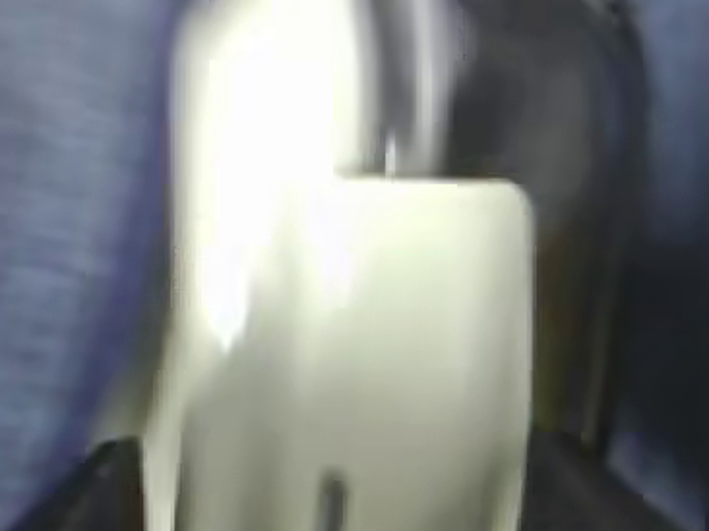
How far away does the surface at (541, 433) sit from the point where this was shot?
approx. 11.8cm
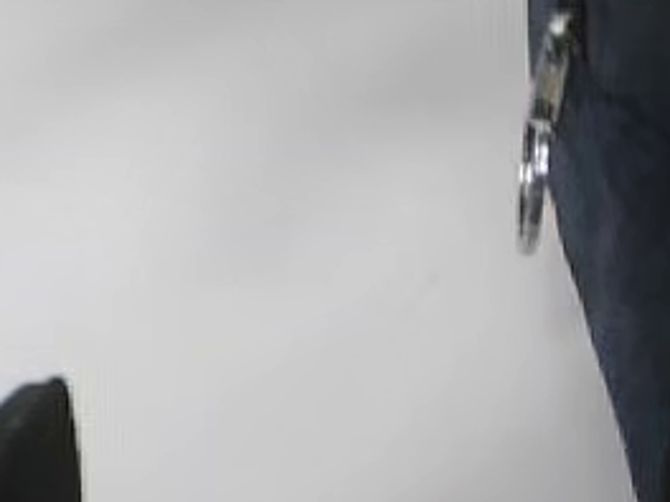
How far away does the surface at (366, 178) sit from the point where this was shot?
approx. 29.3cm
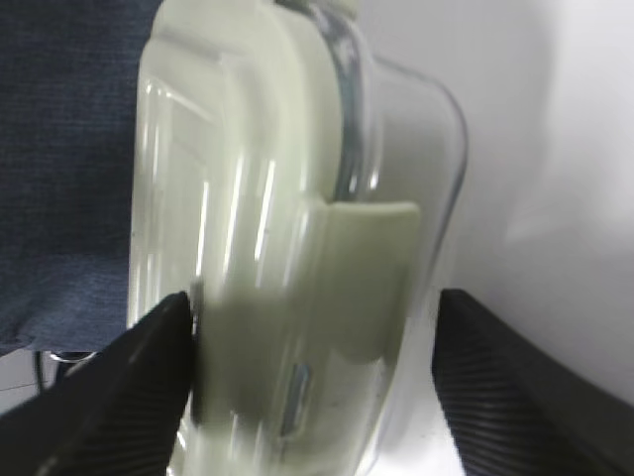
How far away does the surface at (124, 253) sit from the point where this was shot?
approx. 22.6cm
